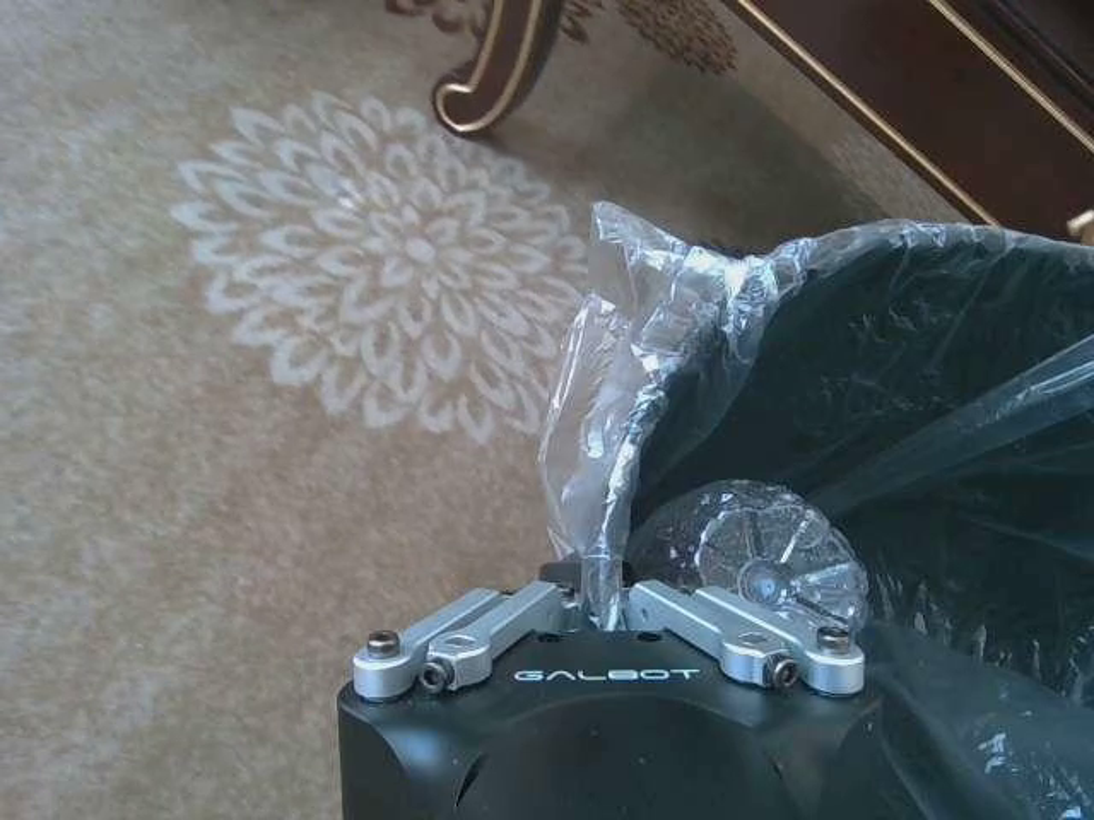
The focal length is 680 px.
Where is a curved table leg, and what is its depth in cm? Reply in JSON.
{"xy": [481, 93], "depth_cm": 77.4}
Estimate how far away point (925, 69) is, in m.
0.574
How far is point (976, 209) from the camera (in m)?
0.634
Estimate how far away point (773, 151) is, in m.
1.186
